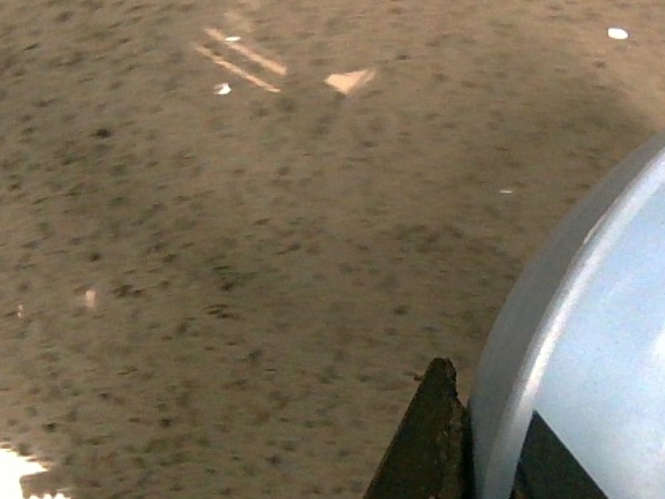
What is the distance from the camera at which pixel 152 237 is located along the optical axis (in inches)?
5.27

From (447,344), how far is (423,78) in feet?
0.21

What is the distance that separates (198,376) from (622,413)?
3.33 inches

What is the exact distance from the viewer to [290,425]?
0.14 m

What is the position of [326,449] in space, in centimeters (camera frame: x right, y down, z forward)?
(-0.1, 4.3, 13.8)

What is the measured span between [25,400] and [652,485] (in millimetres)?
122

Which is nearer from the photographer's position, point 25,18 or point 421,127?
point 25,18

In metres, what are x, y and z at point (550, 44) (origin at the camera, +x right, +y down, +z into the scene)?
(0.061, -0.057, 0.175)

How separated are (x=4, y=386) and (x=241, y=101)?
0.240 ft

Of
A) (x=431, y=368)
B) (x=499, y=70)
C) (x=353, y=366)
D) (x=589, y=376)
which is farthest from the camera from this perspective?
(x=499, y=70)

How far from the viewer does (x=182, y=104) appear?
5.52 inches

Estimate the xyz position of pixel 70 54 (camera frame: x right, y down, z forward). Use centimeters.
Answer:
(-5.2, -3.9, 13.5)

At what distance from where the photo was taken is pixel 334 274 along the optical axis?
5.70 inches

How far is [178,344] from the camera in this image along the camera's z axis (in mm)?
132

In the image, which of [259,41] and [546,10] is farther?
[546,10]

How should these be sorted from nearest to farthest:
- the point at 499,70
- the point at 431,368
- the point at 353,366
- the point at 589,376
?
1. the point at 431,368
2. the point at 589,376
3. the point at 353,366
4. the point at 499,70

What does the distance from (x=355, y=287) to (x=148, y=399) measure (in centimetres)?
4.9

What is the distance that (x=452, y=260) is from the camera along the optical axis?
15.5 centimetres

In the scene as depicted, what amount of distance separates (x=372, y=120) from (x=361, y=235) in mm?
28

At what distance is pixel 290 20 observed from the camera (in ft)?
0.50

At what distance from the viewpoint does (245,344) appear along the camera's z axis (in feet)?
0.45

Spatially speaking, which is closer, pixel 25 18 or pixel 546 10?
pixel 25 18

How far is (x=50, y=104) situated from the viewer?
0.13 meters
